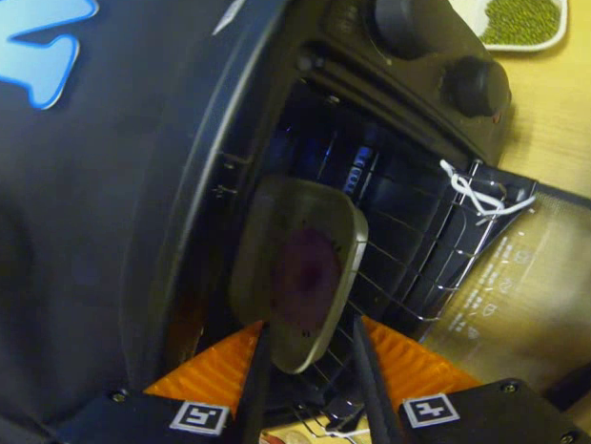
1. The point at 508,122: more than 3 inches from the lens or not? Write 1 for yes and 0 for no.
1
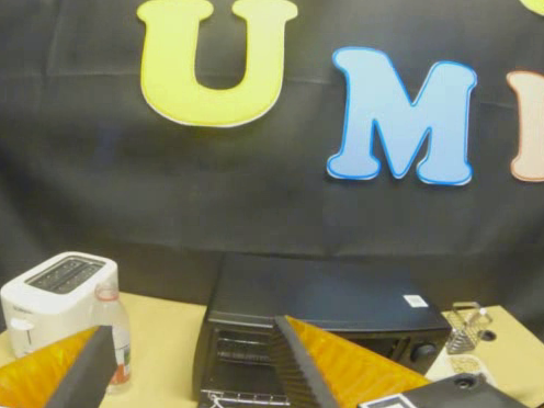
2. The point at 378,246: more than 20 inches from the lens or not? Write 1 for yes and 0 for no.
1
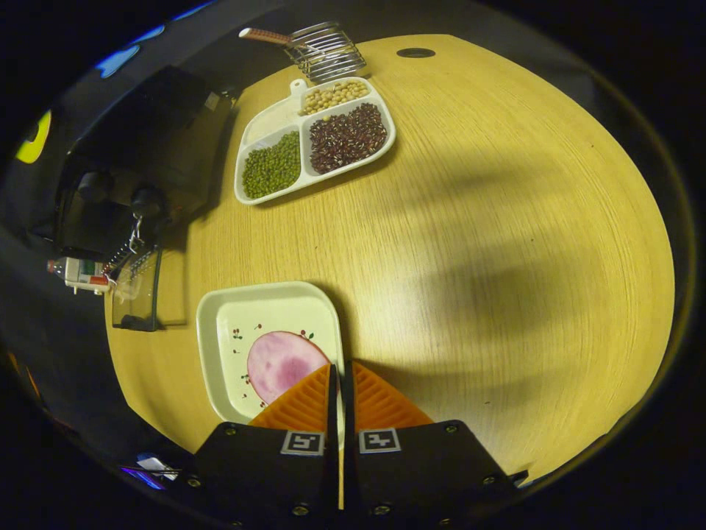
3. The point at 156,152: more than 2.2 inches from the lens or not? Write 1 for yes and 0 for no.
1
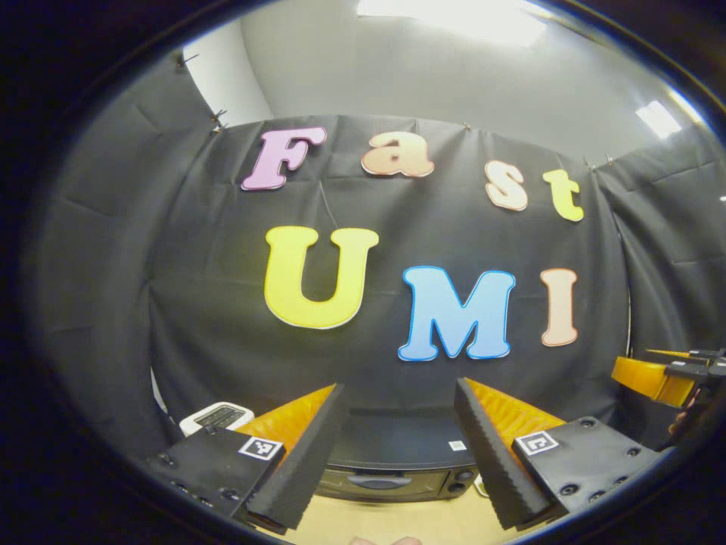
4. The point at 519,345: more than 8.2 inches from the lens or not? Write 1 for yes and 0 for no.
1
